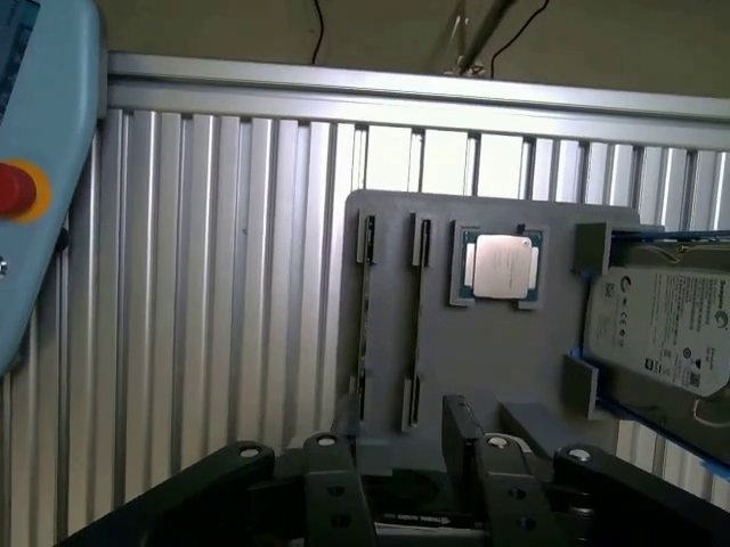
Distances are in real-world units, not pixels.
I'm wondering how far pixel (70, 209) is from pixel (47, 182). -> Approximately 0.050 m.
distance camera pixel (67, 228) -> Approximately 0.312 m.
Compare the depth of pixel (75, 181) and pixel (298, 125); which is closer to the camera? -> Pixel (75, 181).
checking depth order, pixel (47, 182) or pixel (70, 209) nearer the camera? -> Pixel (47, 182).
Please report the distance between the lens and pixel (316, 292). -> Approximately 0.320 m.
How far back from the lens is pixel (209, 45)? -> Approximately 1.136 m.
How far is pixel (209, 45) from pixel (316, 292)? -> Approximately 1.079 m.
